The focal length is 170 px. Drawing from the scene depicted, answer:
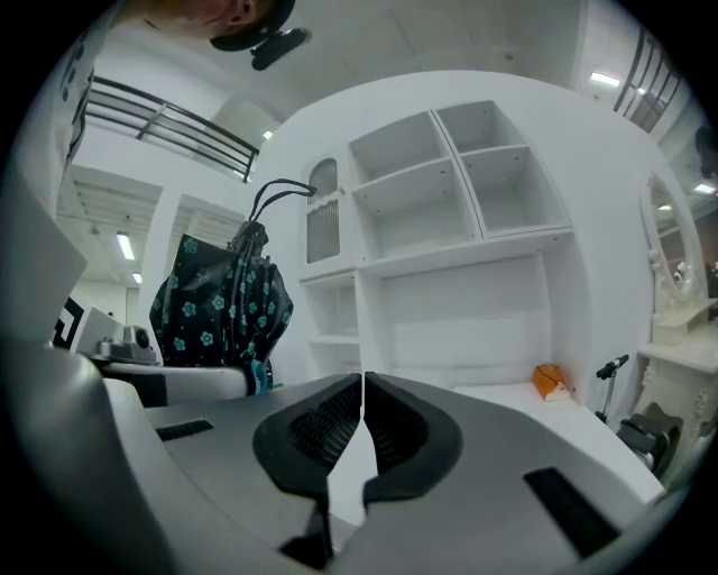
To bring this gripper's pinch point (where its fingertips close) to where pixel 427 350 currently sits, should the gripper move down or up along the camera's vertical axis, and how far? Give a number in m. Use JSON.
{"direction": "down", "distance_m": 0.226}

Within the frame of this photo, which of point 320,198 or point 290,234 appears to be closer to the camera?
point 320,198

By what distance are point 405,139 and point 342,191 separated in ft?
1.484

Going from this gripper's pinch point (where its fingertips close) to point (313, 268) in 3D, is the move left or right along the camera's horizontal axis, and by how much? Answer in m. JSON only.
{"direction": "left", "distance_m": 0.202}

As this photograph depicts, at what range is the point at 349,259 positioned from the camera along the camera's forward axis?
2.037ft

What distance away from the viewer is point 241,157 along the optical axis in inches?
78.32

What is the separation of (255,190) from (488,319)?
2.679m

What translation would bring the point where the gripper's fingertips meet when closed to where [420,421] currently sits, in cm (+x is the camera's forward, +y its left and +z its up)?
(-4.9, -3.1, -0.2)

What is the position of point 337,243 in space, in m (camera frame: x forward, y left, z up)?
(0.665, 0.101, 0.187)

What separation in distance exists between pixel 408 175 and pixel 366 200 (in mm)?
227

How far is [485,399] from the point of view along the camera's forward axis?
45.5 cm

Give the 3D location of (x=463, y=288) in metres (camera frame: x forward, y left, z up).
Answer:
(0.664, -0.439, 0.005)

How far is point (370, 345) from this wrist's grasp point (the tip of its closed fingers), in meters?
0.550

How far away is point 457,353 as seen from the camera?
0.647 m

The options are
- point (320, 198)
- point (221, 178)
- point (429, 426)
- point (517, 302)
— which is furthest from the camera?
point (221, 178)

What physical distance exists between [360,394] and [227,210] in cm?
261.1

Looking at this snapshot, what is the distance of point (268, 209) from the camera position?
1491 mm

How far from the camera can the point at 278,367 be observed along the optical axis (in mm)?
1172

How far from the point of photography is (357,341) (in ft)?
1.952

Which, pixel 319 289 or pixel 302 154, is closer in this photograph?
pixel 319 289

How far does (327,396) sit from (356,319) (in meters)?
0.816

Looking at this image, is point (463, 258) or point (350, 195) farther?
point (350, 195)

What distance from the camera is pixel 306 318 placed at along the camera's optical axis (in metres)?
0.734

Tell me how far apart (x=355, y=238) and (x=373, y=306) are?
0.280 metres

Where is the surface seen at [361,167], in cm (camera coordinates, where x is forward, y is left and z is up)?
(81.9, 0.1, 67.4)

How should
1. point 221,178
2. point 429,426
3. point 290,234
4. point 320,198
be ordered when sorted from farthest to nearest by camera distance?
point 221,178
point 290,234
point 320,198
point 429,426

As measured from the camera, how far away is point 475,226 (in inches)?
17.18
